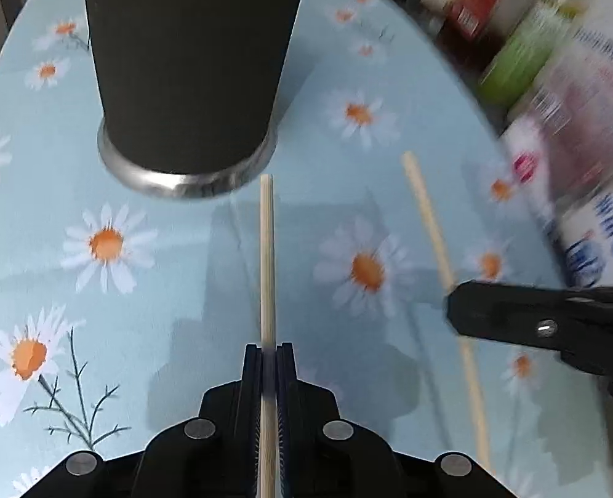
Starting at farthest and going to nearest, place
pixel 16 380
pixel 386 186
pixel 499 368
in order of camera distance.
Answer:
pixel 386 186 → pixel 499 368 → pixel 16 380

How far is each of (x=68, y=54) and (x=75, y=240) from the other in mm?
189

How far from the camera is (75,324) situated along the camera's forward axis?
154 mm

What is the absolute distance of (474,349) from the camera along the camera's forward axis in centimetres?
21.3

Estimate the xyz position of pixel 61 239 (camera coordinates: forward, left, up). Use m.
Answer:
(0.171, 0.129, 0.006)

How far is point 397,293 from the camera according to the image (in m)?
0.216

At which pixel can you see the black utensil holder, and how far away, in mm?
(190,34), 130 mm

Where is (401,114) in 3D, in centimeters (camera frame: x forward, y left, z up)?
(30.4, -8.3, 11.4)

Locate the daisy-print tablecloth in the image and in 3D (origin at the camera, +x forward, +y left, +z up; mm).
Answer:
[159, 342], at (164, 68, -44)

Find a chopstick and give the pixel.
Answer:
[267,250]

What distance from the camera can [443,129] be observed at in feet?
1.023

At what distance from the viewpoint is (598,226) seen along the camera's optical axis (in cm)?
25.0

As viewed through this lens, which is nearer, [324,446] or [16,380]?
[324,446]

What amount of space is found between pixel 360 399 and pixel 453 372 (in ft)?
0.205

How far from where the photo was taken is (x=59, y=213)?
17.8cm

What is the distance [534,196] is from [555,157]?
4.0 centimetres

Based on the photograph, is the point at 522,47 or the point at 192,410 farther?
the point at 522,47

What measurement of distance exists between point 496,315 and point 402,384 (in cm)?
8.2

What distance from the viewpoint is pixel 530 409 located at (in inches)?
8.03

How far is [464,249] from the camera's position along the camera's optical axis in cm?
25.0
